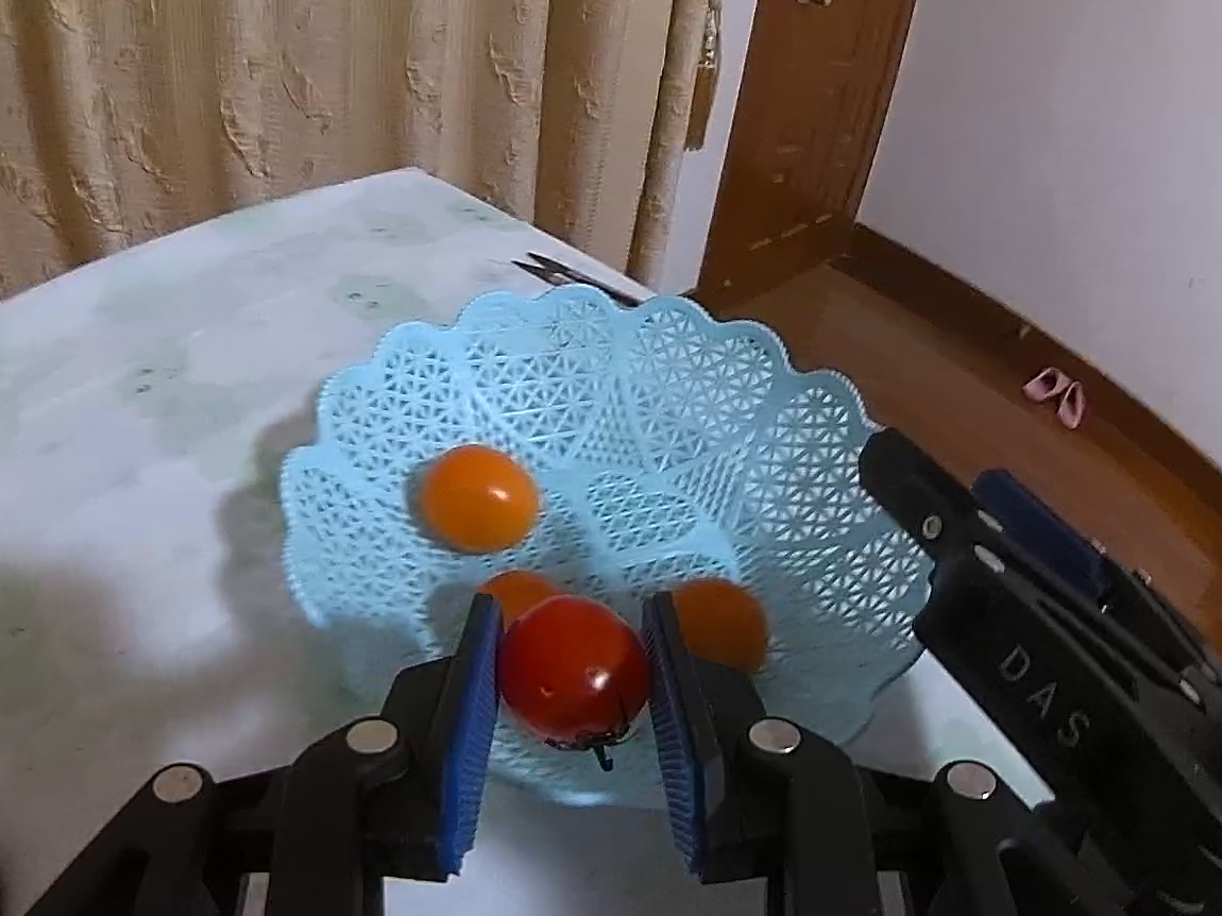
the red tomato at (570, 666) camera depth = 10.4 cm
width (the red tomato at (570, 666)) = 2.7 cm
